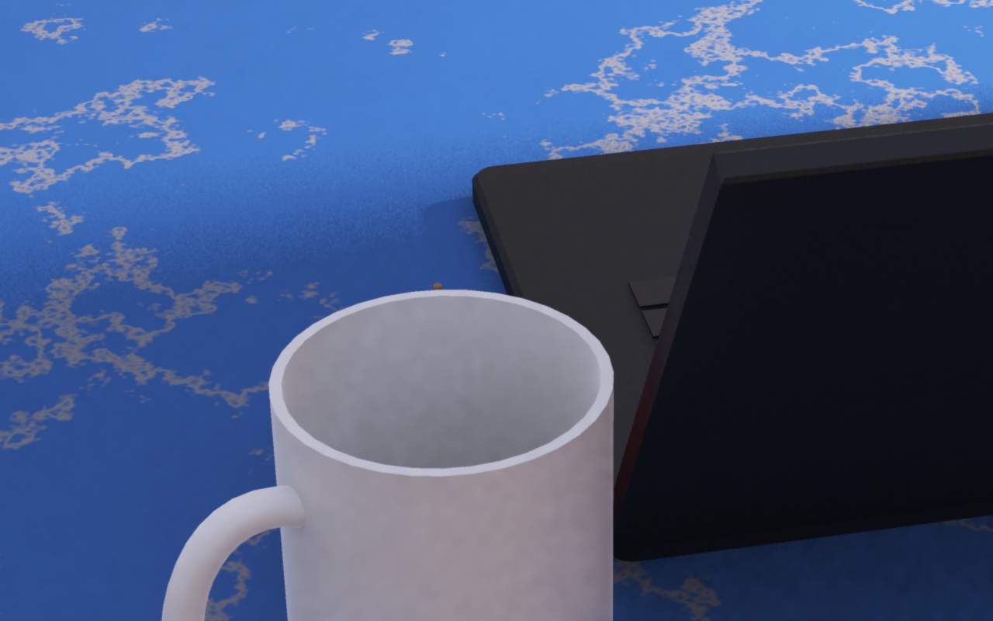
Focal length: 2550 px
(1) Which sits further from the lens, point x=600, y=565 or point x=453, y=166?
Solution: Point x=453, y=166 is the farther one.
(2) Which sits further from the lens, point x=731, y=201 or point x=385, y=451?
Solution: Point x=385, y=451 is the farther one.
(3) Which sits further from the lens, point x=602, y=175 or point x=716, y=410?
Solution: Point x=602, y=175 is the farther one.
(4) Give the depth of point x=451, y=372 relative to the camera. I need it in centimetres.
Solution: Around 65.4 cm.
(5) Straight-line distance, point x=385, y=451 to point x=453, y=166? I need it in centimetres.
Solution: About 29.5 cm.
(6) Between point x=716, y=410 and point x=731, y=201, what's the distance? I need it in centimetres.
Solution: Close to 11.1 cm.
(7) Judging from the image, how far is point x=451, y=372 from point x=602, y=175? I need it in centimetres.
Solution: That's roughly 26.7 cm.
